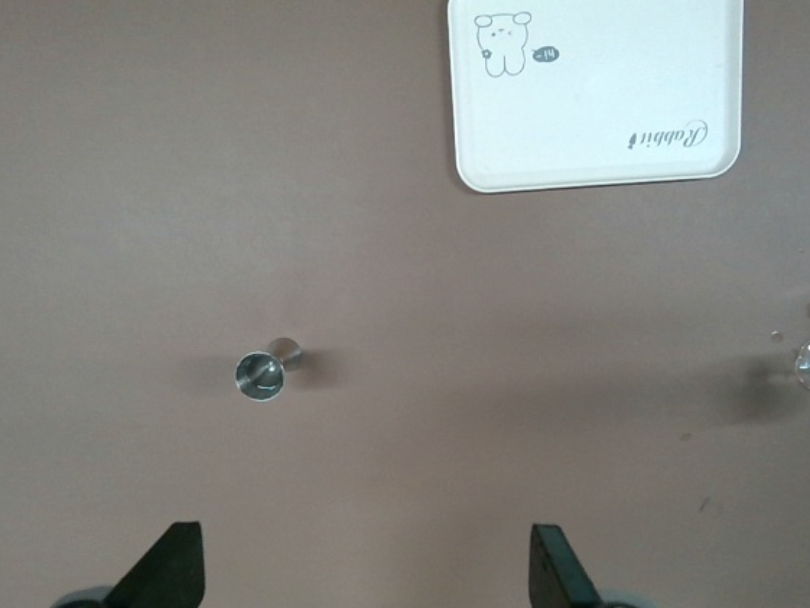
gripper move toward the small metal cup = left: 4.9 in, up: 0.3 in and forward: 14.8 in
